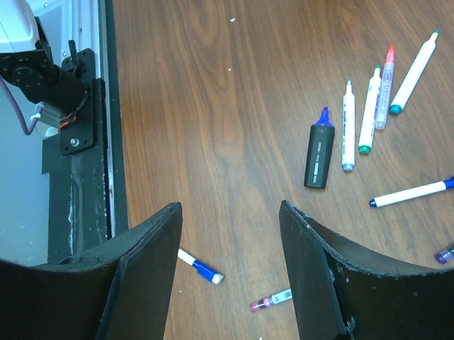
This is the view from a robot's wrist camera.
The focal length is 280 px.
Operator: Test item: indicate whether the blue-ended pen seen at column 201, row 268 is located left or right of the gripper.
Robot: Left
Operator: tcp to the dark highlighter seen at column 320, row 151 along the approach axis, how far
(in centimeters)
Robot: Around 14.3 cm
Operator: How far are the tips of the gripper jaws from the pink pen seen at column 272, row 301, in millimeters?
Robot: Around 201 mm
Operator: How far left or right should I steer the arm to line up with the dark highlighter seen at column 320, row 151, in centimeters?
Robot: Right by 10.2 cm
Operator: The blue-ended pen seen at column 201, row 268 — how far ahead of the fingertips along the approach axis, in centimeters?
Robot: Around 4.6 cm
